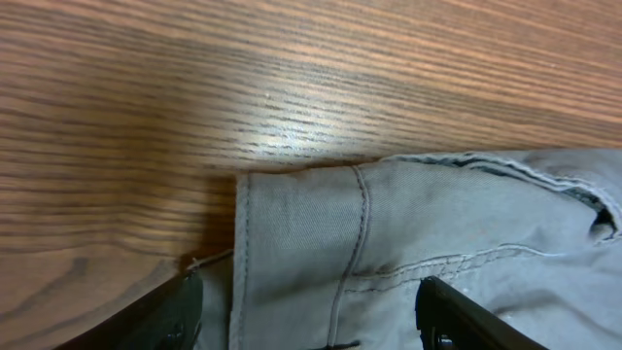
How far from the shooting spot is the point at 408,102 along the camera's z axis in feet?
0.513

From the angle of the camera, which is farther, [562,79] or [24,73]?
[562,79]

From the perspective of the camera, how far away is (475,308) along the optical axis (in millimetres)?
71

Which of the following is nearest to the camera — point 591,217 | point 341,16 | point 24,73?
point 24,73

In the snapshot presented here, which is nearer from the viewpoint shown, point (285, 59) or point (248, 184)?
point (248, 184)

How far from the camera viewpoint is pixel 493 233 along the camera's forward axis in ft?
0.514

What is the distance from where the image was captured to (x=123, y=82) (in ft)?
0.399

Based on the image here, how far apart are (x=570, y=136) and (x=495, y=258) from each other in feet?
0.303

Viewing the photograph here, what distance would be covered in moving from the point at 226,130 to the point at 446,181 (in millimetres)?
98

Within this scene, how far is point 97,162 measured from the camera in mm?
121

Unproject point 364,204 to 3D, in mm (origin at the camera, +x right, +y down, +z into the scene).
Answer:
(21, 11, 125)

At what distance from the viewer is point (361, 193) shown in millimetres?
125

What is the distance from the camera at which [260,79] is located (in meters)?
0.136

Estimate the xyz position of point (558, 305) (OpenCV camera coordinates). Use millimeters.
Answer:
(148, 78, 188)

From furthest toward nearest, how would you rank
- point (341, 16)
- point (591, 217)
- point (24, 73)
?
point (591, 217) → point (341, 16) → point (24, 73)

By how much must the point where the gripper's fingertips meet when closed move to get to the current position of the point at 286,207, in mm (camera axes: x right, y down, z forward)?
(-9, -22, 21)

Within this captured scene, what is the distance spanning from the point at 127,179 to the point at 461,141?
6.26 inches

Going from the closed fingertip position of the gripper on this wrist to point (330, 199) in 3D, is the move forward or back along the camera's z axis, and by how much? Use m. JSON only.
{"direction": "forward", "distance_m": 0.026}

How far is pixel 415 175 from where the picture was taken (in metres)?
0.136

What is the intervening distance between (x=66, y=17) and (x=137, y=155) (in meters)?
0.055

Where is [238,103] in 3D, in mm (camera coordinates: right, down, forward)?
(-31, -31, 134)

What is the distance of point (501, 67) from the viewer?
17.0cm

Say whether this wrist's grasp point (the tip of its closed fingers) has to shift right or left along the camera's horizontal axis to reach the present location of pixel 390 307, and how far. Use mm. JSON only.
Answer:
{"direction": "right", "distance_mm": 37}

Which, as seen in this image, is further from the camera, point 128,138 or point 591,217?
point 591,217

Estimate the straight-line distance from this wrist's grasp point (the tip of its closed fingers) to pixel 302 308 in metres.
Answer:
0.040

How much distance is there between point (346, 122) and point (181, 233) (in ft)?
0.288

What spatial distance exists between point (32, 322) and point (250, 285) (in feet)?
0.278
